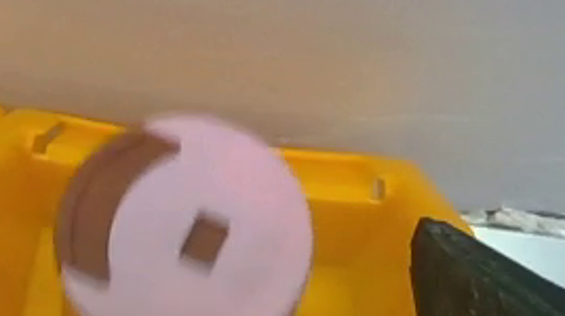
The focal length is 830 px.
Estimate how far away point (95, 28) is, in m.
0.228
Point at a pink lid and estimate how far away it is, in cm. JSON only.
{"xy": [209, 232], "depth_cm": 14.7}
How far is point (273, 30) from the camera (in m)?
0.219
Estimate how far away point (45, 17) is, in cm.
22.6
